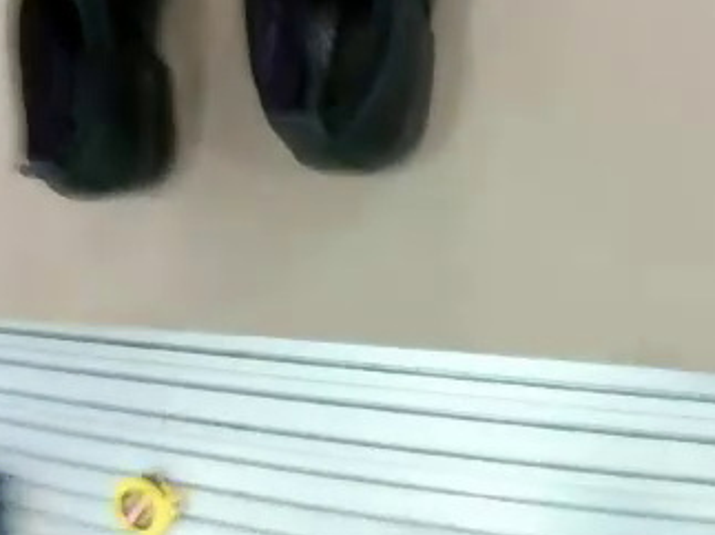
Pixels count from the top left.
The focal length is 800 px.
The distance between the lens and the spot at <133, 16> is 418 mm.
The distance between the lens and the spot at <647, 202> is 388 mm.
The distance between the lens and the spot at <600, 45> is 389 mm.
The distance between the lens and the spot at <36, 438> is 734 mm.
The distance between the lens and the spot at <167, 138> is 461 mm.
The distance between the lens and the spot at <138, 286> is 503 mm.
